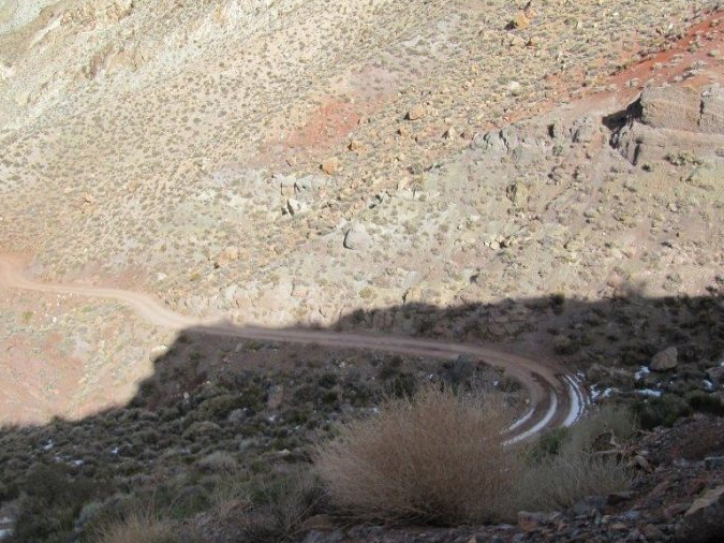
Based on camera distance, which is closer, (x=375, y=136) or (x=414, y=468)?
(x=414, y=468)

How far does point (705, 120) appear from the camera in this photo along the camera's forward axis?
82.5ft

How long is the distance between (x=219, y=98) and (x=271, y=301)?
78.5 feet

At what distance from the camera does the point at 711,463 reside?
18.8 feet

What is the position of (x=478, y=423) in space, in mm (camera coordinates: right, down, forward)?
(1284, 1671, 7073)

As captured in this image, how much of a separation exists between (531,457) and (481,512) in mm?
3330

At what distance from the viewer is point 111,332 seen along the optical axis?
1232 inches

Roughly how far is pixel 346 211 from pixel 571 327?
12.9 metres

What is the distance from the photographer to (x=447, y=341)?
24246 mm

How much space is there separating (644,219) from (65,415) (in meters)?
25.0

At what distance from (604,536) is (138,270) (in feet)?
113

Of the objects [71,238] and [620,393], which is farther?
[71,238]

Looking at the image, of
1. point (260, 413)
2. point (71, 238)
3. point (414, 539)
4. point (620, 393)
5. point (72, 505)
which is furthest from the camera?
point (71, 238)

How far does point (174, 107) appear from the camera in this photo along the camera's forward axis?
161 ft

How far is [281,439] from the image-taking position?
20360mm

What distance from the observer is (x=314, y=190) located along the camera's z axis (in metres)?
35.6

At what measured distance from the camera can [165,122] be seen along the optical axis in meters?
48.0

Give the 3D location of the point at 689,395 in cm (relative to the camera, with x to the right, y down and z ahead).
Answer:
(815, 309, 1608)

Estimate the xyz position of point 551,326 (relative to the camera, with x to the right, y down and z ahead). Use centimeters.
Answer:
(681, 200, 2327)

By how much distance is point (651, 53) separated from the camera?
29230 mm

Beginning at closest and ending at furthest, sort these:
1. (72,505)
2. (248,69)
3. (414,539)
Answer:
(414,539), (72,505), (248,69)

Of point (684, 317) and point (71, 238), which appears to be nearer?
point (684, 317)

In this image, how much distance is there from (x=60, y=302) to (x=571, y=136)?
88.3ft
